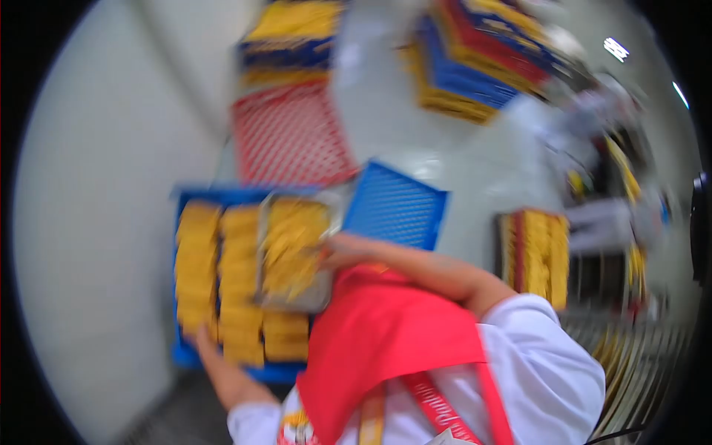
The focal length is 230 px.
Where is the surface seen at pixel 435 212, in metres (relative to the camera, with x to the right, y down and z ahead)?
(0.458, -0.103, 1.364)

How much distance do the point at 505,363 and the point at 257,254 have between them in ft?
1.900

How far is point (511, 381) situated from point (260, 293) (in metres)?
0.589

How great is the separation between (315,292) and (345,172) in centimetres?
84.9

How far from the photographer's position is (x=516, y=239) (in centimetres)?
121.0

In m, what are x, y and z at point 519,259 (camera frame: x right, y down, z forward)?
(1.005, 0.196, 1.184)

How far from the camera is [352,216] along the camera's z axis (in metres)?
1.305

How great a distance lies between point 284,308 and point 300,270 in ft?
0.388

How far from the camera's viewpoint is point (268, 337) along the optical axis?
0.558 meters

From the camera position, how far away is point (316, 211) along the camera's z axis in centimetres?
59.1

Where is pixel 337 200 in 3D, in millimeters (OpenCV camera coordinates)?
(-136, -163, 1281)

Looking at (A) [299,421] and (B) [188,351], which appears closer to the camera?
(A) [299,421]

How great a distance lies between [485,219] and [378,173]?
3.197 ft

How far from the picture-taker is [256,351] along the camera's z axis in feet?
1.767

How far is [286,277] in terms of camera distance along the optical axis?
0.573 m

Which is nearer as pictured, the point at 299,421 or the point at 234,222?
the point at 299,421

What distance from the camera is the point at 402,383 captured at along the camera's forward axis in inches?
7.93

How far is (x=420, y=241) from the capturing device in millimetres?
1356

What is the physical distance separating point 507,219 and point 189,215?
1644mm

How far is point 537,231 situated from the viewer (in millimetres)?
1200
